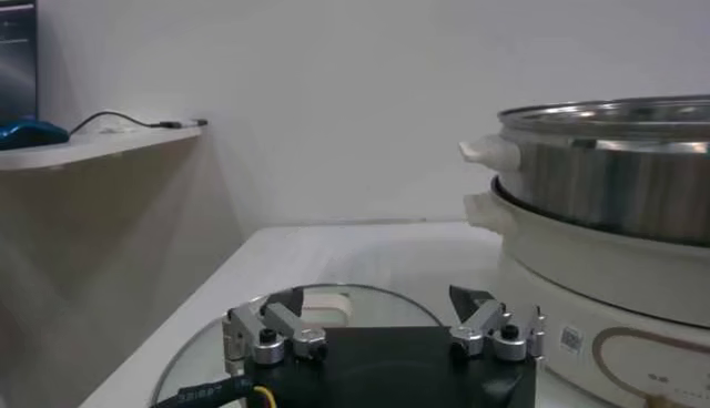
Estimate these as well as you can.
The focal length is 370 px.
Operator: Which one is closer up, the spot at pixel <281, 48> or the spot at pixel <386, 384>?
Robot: spot at pixel <386, 384>
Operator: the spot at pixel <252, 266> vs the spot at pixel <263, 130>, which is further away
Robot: spot at pixel <263, 130>
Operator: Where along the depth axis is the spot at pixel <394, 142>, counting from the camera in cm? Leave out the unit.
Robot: 67.3
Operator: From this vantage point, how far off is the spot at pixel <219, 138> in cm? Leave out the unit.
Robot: 70.8
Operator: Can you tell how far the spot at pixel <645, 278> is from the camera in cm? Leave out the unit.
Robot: 24.0
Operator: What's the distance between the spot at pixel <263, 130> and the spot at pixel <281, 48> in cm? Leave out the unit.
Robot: 15.1
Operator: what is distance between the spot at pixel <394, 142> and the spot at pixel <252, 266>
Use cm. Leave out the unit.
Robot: 33.1
